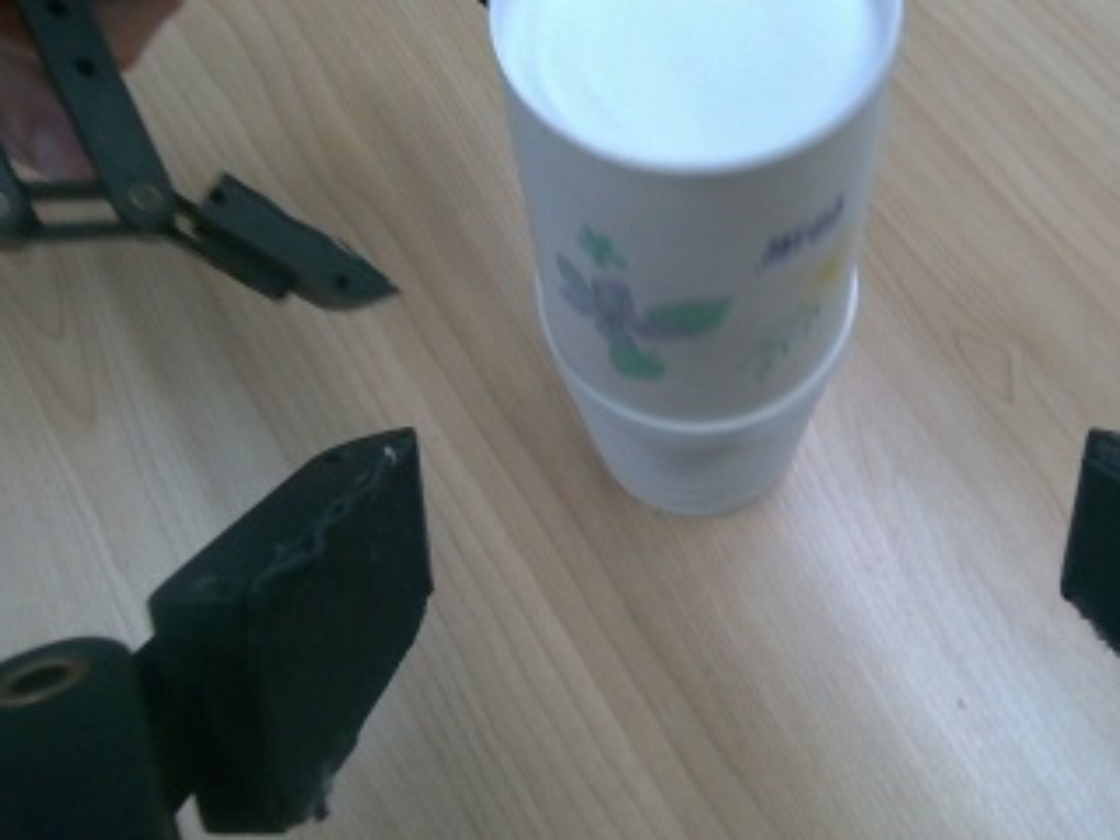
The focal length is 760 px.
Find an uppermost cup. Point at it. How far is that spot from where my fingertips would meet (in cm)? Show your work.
Where the fingertips would meet: pixel (737, 463), depth ~ 11.2 cm
Uppermost cup: pixel (768, 85), depth ~ 10.8 cm
Ahead = object depth - fingertip depth = 10.8 - 11.2 = -0.4 cm
Right of the fingertips ~ 0.4 cm
Down from the fingertips ~ -5.4 cm
Total distance = sqrt(ahead**2 + right**2 + down**2) = sqrt((-0.4)**2 + 0.4**2 + (-5.4)**2) = 5.4 cm
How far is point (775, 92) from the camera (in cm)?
10.8
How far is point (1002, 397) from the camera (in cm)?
26.9
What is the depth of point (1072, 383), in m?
0.269
